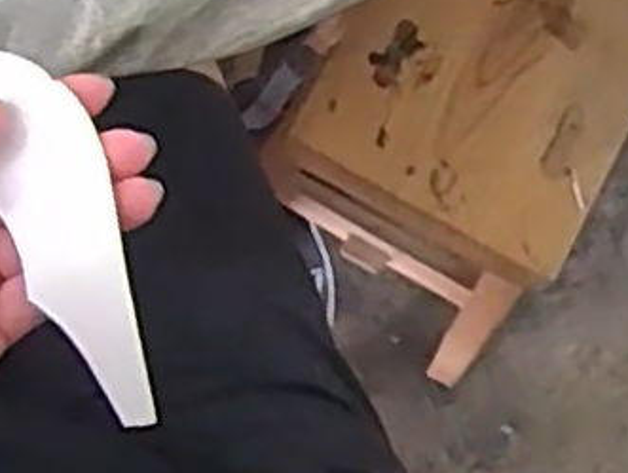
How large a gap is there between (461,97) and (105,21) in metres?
0.355

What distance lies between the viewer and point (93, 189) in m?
0.353

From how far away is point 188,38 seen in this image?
502 mm

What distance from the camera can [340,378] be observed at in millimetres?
603

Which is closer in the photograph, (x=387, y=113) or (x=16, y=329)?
(x=16, y=329)

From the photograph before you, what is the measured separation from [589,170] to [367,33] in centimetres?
16.7

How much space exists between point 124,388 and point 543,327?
35.74 inches

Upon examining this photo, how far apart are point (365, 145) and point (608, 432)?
55.4 cm

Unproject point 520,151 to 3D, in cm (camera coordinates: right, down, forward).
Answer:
(13.1, -5.5, 77.9)

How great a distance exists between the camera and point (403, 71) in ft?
2.558

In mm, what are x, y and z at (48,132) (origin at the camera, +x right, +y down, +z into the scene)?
(-82, -32, 362)

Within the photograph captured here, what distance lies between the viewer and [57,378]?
1.814ft

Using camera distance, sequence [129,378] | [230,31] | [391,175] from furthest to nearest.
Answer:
[391,175] → [230,31] → [129,378]

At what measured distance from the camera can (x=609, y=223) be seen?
125.4 cm

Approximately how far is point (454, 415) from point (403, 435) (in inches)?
2.11

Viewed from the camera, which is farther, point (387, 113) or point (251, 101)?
point (251, 101)

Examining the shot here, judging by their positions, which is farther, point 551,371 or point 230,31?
point 551,371

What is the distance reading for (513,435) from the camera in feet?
3.901

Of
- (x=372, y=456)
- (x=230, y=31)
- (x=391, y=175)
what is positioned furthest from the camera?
(x=391, y=175)

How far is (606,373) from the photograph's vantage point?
1.214 metres

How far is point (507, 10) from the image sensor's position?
2.639ft

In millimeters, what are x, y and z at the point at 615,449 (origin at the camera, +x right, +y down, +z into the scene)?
(286, 202, 1190)

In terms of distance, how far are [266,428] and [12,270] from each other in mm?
201
